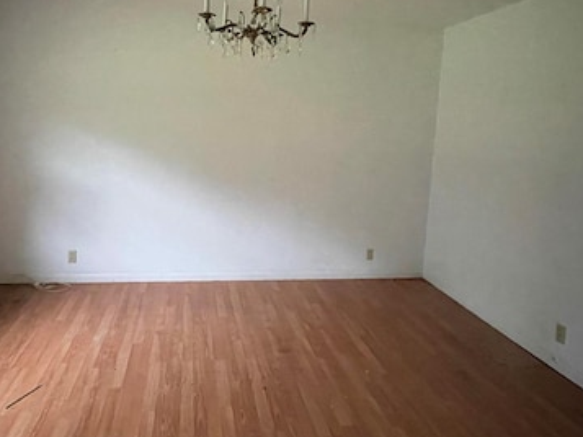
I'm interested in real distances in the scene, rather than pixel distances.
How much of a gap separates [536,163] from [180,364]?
8.36ft

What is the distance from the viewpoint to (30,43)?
10.6ft

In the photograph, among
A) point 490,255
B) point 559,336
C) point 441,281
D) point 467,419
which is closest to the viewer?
point 467,419

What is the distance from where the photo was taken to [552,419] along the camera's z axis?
2467 mm

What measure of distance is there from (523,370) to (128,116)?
3.29 m

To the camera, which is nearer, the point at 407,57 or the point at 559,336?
the point at 559,336

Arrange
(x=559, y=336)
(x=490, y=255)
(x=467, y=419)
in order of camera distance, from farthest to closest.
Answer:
1. (x=490, y=255)
2. (x=559, y=336)
3. (x=467, y=419)

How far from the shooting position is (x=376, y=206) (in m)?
4.16

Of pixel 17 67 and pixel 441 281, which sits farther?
pixel 441 281

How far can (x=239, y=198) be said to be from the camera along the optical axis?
153 inches

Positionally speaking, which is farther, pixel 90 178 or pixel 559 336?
pixel 90 178

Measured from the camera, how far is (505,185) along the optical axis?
327 cm

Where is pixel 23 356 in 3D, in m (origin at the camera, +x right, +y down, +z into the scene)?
(-1.62, 0.81, 2.66)

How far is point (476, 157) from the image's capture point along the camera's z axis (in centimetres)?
358

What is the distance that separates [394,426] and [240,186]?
221cm

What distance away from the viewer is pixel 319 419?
7.61 ft

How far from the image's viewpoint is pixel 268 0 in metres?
3.14

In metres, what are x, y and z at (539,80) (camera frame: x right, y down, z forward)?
(1.55, -0.89, 2.88)

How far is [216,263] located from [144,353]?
50.4 inches

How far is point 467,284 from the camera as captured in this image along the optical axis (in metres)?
3.75

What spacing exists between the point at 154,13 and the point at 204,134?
3.44 feet

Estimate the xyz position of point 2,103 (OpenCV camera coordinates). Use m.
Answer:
(-2.28, -0.91, 3.27)

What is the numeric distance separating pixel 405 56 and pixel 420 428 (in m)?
2.94
